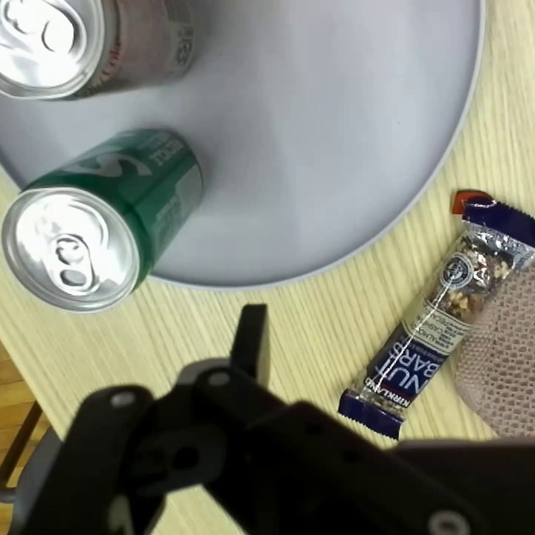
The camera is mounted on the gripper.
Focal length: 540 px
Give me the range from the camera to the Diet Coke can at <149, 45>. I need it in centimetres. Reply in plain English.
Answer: The range from the camera to the Diet Coke can at <149, 45> is 21.1 centimetres.
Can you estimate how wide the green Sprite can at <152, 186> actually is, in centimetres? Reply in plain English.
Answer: Measured across, the green Sprite can at <152, 186> comes to 5.3 centimetres.
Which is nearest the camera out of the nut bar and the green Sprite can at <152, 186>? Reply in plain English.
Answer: Comparing how far the nut bar and the green Sprite can at <152, 186> are from the camera, the nearer is the green Sprite can.
